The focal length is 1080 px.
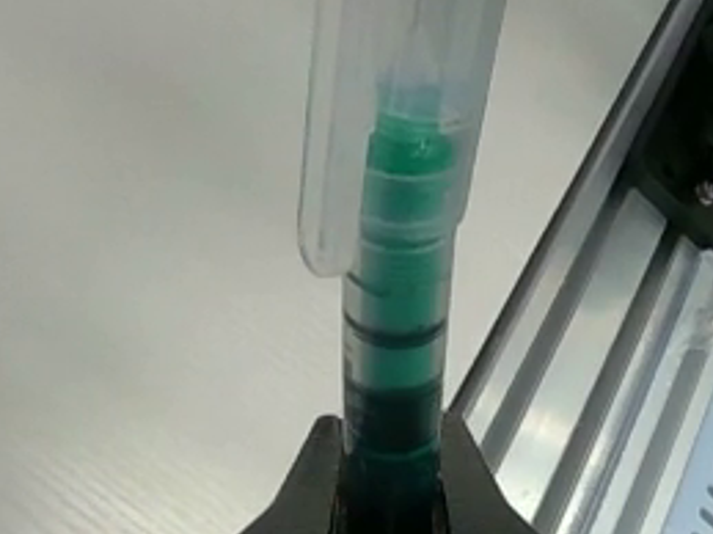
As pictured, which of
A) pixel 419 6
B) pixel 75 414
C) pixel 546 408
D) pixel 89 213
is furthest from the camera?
pixel 546 408

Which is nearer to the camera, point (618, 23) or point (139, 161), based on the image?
point (139, 161)

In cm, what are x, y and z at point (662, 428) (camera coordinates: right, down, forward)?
(11.5, 6.0, 39.9)

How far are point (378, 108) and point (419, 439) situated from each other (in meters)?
0.036

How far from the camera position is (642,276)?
422mm

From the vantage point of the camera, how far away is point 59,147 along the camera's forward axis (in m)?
0.326

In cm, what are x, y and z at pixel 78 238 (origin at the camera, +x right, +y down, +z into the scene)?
(-8.1, -0.8, 31.9)

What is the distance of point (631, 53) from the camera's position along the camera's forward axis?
46.6 centimetres

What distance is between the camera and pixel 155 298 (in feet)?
1.063

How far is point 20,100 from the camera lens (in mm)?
325

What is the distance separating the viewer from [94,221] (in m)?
0.323

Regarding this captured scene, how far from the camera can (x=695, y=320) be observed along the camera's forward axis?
42.7 centimetres

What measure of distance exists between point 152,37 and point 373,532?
10.95 inches

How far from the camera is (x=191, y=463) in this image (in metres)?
0.312

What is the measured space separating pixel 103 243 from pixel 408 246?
245 millimetres

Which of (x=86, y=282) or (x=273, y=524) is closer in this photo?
(x=273, y=524)

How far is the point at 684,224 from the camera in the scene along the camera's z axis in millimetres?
437

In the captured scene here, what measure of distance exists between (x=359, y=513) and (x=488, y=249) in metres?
0.290

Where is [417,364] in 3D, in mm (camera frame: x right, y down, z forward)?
(6, 9, 99)

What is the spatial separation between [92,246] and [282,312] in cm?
6.2

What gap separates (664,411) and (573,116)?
0.123m

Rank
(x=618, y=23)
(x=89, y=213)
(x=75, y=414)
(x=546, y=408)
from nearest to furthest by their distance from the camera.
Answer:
(x=75, y=414) < (x=89, y=213) < (x=546, y=408) < (x=618, y=23)
